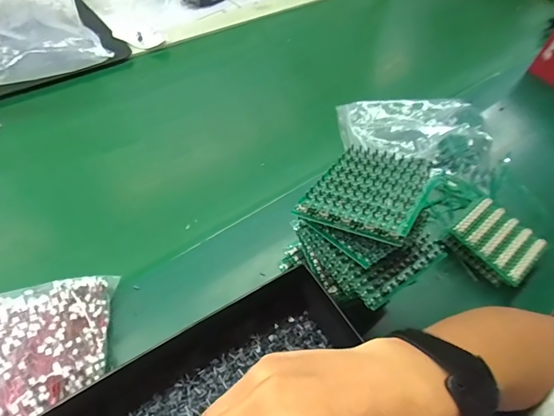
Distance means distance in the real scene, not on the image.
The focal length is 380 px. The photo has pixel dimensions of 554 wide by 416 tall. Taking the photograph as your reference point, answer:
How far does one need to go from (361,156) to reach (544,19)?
80.0 cm

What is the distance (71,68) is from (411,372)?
0.544 meters

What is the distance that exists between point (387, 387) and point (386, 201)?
0.427 feet

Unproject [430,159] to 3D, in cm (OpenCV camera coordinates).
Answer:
(21.8, -6.9, 52.9)

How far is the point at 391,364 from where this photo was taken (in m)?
0.194

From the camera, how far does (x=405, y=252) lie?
31.0cm

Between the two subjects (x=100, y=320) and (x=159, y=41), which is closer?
(x=100, y=320)

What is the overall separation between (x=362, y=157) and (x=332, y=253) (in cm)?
8.5

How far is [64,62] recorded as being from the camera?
1.651ft

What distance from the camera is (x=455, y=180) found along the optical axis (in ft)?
1.688

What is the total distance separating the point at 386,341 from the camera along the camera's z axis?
215 millimetres

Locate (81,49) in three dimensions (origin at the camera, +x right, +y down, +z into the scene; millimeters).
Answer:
(-260, -211, 502)

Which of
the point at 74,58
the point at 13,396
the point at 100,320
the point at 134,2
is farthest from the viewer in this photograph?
the point at 134,2

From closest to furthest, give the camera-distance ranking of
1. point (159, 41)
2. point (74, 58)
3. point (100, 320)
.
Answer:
point (100, 320) < point (74, 58) < point (159, 41)

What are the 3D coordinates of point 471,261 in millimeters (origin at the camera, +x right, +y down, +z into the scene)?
(226, 62, 433)

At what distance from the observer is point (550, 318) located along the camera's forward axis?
30.9 centimetres

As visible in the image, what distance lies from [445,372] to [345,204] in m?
0.123

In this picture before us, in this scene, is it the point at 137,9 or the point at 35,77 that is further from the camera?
the point at 137,9

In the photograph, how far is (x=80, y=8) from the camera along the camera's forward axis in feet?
2.465

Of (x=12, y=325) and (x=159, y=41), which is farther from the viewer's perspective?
(x=159, y=41)

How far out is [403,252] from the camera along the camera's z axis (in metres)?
0.310

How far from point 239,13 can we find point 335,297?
694 millimetres

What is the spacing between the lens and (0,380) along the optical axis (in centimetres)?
28.2
